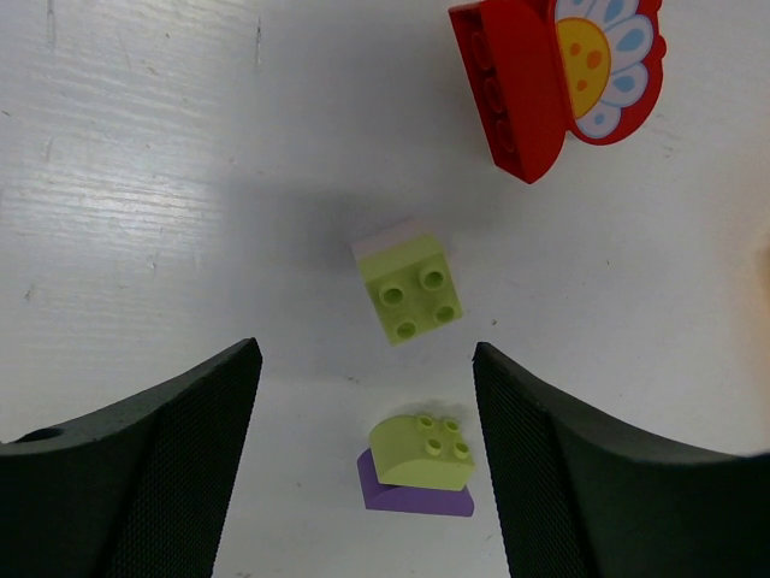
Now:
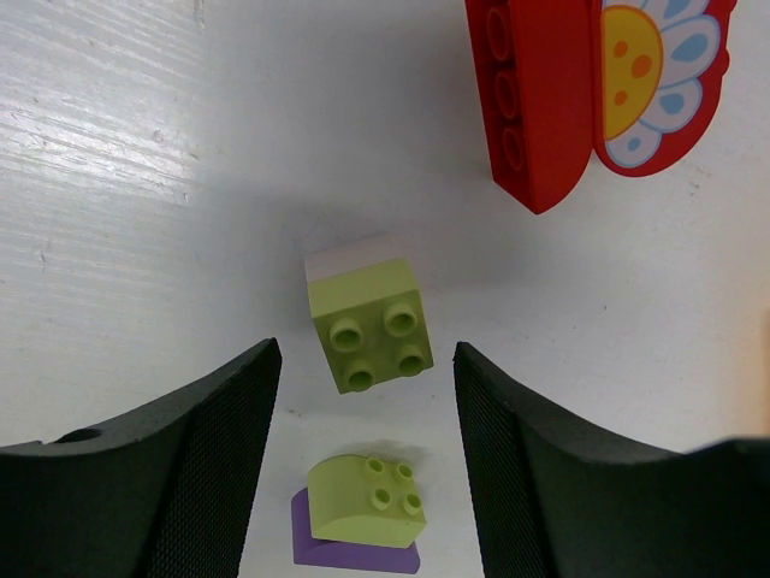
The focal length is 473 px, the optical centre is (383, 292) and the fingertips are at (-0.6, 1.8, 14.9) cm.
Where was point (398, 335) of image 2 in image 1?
[432, 290]
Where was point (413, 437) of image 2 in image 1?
[456, 395]
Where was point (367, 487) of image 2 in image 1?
[420, 438]
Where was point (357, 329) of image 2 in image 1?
[400, 287]
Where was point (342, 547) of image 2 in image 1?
[404, 491]
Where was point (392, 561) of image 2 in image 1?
[449, 504]
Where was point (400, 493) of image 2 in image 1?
[449, 441]
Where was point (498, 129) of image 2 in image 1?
[492, 122]
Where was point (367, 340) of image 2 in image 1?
[408, 296]
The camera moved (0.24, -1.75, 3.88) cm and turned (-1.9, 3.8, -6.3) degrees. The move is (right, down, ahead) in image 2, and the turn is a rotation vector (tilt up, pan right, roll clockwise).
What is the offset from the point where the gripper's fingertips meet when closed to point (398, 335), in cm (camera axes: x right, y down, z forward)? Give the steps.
Match in image 1: (432, 290)
Lens distortion: small
Corrected for the turn = (432, 290) rotated by (1.9, -3.8, 6.3) degrees = (401, 278)
Disparity in y = 278 - 335 = -57 px
Pixels from centre = 278 - 292 = -14 px
Depth = (focal length × move down - pixels from centre × move ahead) / disparity = (473 × (-1.75) - (-14) × 3.88) / (-57) = (-827.75 - (-54.32)) / (-57) = -773.43 / (-57) = 13.6 cm
Right of the camera = (x - centre x) × depth / focal length = (398 - 383) × 13.6 / 473 = 0.4 cm
Down from the camera = (y - centre y) × depth / focal length = (335 - 292) × 13.6 / 473 = 1.2 cm
From the fingertips = (right, down, depth) - fingertips = (0.4, 1.2, 13.6) - (-0.6, 1.8, 14.9) = (1.0, -0.6, -1.3) cm
Between the fingers? maybe
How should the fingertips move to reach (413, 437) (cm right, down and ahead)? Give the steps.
Match in image 1: (456, 395)
Lens distortion: small
Corrected for the turn = (456, 395) rotated by (1.9, -3.8, 6.3) degrees = (413, 384)
Disparity in y = 384 - 437 = -53 px
Pixels from centre = 384 - 292 = 92 px
Depth = (focal length × move down - pixels from centre × move ahead) / disparity = (473 × (-1.75) - 92 × 3.88) / (-53) = (-827.75 - 356.96) / (-53) = -1184.71 / (-53) = 22.4 cm
Right of the camera = (x - centre x) × depth / focal length = (413 - 383) × 22.4 / 473 = 1.4 cm
Down from the camera = (y - centre y) × depth / focal length = (437 - 292) × 22.4 / 473 = 6.9 cm
From the fingertips = (right, down, depth) - fingertips = (1.4, 6.9, 22.4) - (-0.6, 1.8, 14.9) = (2.0, 5.1, 7.5) cm
Between the fingers? no
